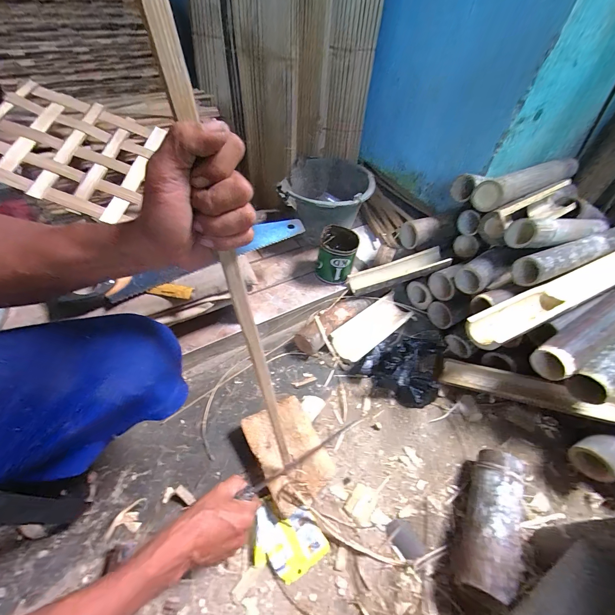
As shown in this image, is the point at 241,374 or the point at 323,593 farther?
the point at 241,374

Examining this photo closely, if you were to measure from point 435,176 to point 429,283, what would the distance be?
0.411 meters

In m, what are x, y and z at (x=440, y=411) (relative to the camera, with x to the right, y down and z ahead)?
(0.280, 0.218, 0.604)

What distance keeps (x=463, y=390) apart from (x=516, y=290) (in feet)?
0.775

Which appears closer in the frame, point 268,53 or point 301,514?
point 301,514

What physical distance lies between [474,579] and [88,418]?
0.520m

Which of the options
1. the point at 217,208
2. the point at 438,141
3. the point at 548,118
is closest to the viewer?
the point at 217,208

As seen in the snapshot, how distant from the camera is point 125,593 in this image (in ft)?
0.925

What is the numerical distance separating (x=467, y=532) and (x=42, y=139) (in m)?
0.974

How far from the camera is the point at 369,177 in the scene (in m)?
0.778

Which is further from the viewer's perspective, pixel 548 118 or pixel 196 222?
pixel 548 118

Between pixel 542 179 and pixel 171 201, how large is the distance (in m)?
0.862

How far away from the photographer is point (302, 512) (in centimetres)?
47.0

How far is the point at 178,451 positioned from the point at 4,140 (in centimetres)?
63.9

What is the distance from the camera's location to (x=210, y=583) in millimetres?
418

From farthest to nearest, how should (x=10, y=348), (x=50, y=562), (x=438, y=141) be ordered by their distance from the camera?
(x=438, y=141)
(x=50, y=562)
(x=10, y=348)

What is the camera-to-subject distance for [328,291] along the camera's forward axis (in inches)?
29.01

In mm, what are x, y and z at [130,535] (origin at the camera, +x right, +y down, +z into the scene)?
(-271, 349, 440)

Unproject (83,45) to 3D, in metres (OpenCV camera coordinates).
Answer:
(-0.453, -0.530, 0.580)

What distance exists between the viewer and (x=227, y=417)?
56.8 cm

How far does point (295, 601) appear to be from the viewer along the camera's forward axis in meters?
0.414

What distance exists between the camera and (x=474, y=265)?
602mm

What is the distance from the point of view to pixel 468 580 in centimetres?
38.7
